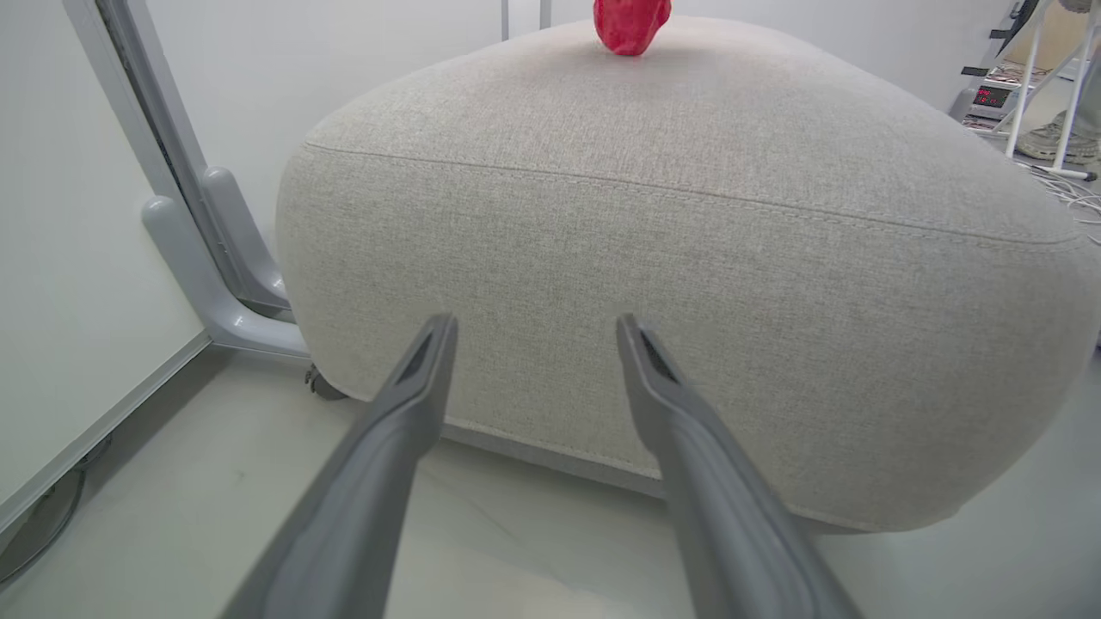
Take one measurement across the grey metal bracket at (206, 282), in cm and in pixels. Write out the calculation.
Real size ≈ 19.4 cm
Opposite edges: (142, 214), (273, 353)
Size in the image = √((273 - 142)² + (353 - 214)²) = 191 px
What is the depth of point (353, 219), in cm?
27.6
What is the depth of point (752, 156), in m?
0.23
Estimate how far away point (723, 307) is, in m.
0.23
